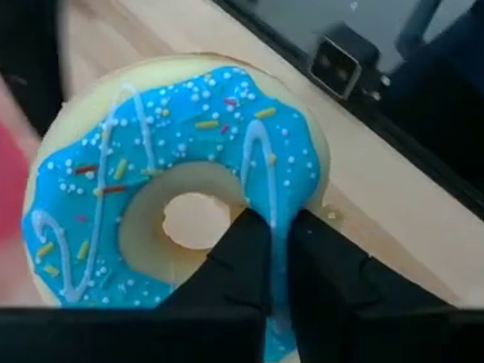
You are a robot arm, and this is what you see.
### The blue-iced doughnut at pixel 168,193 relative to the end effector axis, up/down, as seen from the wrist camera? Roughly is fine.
Up: 1 centimeter.

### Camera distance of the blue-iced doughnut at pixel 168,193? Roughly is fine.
10 centimeters.

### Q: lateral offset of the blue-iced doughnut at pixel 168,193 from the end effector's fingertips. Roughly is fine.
Left: 3 centimeters.

